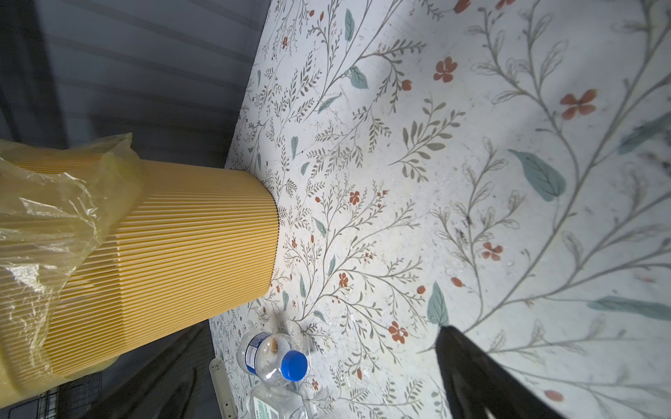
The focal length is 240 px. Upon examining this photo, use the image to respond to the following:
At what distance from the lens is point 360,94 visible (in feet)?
0.777

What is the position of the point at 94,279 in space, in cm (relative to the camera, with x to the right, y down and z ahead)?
(-22.8, 7.0, 23.5)

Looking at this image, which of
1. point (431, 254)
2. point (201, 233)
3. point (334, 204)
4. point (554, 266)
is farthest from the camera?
point (201, 233)

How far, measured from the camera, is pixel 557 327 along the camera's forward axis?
132 millimetres

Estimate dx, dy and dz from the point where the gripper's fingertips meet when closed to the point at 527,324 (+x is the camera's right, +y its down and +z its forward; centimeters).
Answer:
(12.5, 1.8, 4.8)

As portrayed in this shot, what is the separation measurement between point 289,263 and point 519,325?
0.279m

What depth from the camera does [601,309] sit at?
0.120 meters

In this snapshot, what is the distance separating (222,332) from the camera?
2.176ft

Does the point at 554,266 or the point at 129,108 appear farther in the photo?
the point at 129,108

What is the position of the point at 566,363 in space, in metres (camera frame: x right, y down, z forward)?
(0.135, 0.083, 0.130)

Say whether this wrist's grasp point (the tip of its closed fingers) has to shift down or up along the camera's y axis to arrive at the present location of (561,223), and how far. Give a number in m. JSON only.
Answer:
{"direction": "up", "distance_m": 0.040}

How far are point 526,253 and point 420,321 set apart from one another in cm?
9.4

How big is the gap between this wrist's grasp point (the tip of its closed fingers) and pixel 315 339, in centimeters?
25.2

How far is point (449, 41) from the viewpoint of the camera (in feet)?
0.556

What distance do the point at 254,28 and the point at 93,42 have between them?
240 mm

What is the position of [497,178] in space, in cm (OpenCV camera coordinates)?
(11.2, -1.6, 15.1)

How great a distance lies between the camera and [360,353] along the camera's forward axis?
0.253 m

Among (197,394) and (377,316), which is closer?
(197,394)

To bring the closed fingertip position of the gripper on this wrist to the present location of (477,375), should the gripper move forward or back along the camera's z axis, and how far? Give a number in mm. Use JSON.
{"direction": "back", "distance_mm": 24}

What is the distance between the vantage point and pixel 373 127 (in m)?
0.226

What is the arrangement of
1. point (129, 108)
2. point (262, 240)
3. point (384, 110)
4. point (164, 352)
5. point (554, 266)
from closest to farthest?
1. point (164, 352)
2. point (554, 266)
3. point (384, 110)
4. point (262, 240)
5. point (129, 108)

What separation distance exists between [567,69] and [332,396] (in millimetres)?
357

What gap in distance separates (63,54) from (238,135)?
0.858 feet

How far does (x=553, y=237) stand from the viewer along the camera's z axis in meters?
0.132

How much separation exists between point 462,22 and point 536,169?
106 mm

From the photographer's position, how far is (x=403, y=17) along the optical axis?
19.6 centimetres
